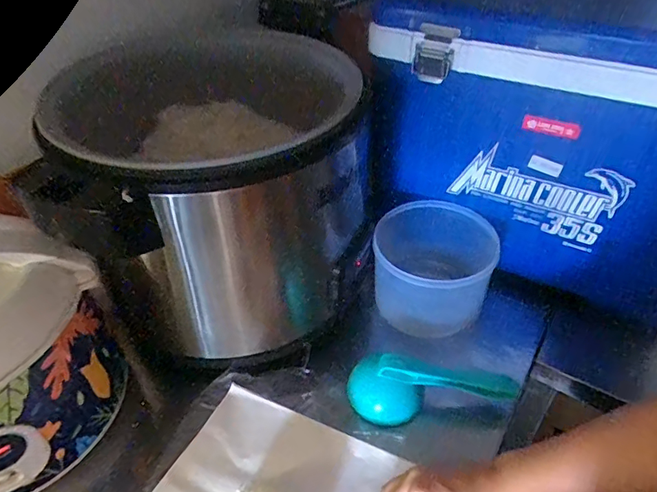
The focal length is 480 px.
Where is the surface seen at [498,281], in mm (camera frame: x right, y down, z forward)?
(252, 53, 699)

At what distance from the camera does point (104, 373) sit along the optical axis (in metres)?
0.52

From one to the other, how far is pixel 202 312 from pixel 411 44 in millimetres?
417

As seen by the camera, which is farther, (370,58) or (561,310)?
(561,310)

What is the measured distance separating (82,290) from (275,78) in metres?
0.39

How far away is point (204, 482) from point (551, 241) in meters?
0.52

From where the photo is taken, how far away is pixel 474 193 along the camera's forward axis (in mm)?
650

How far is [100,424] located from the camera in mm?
532

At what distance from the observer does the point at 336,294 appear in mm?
644

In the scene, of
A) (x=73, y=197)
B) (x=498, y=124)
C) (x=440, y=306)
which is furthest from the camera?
(x=440, y=306)

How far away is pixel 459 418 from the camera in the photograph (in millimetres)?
610

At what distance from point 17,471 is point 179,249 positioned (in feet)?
0.86

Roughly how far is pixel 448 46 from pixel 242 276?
0.38 metres

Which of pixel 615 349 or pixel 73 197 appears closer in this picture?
pixel 73 197

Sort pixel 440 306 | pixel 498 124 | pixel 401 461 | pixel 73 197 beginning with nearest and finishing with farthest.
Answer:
pixel 73 197, pixel 401 461, pixel 498 124, pixel 440 306

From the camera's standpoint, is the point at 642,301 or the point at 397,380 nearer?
the point at 397,380

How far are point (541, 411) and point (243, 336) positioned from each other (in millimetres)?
412

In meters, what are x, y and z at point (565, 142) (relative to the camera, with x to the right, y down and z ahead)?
(0.279, -0.122, 0.551)

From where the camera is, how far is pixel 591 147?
0.54 m

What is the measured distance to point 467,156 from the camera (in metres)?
0.63

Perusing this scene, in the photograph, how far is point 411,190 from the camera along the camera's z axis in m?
0.69

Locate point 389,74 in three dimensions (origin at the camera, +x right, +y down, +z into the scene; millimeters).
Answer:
(78, -219, 603)

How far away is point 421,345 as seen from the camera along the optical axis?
0.66 m
